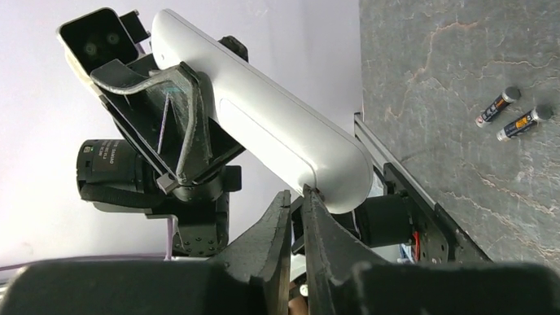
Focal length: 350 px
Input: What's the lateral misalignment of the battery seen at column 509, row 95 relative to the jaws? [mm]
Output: Estimate: 138 mm right.
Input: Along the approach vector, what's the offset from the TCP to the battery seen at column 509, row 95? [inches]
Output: Still 3.7 in.
